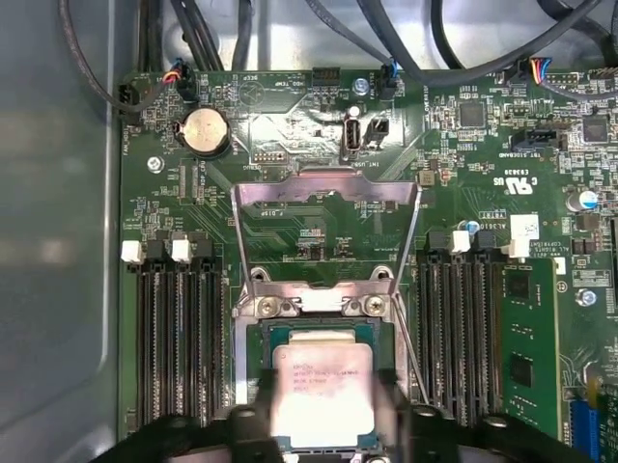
Operator: Depth of point x=398, y=348 from the viewer? Answer in inches. Round it. Reply in plain English.
Robot: About 7 inches from the camera.
Operator: What's the range from the camera to point x=442, y=351? Answer in inches. Round it. Reply in plain English.
Robot: 7 inches from the camera.
Operator: So how far is point x=398, y=348 from point x=491, y=104? Answer in inches. Round it. Reply in plain English.
Robot: Roughly 5 inches.
Operator: Let me know how far beyond point x=32, y=210 point x=439, y=186 sits along the viewing direction. Answer in inches. Round it. Reply in plain English.
Robot: My estimate is 2 inches.
Operator: Check: point x=364, y=272 nearer than 3.1 inches to camera?
Robot: no
